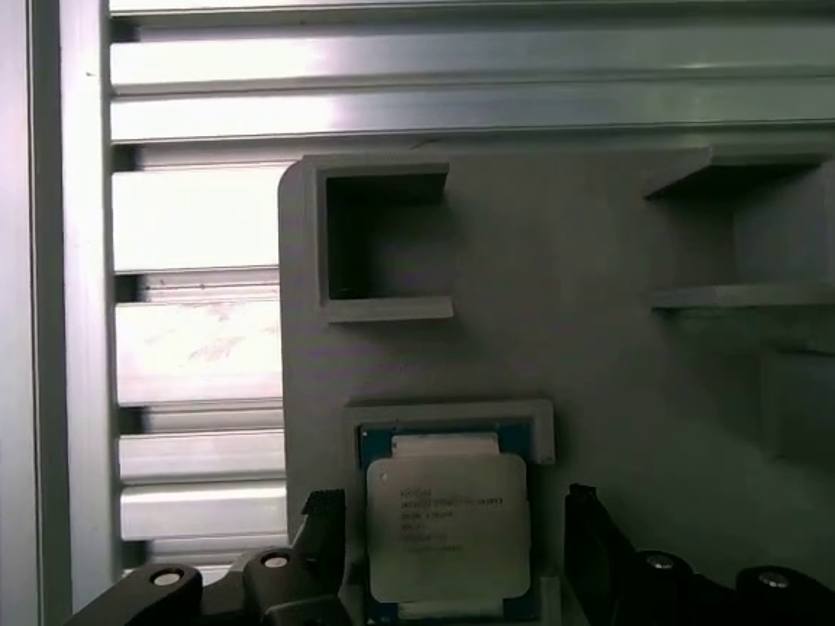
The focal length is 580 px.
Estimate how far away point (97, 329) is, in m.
0.17
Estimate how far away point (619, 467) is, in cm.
16.8
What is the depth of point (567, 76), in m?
0.18
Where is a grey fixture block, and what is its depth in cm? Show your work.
Position in the image: (784, 199)
Opposite edges: (748, 151), (752, 305)
Span in the image = sqrt((752 - 748)^2 + (305 - 151)^2) = 154 px
Physical span ≈ 3.6 cm
Distance = focal length * physical span / span in the image = 580 * 3.6 / 154 = 13.6 cm
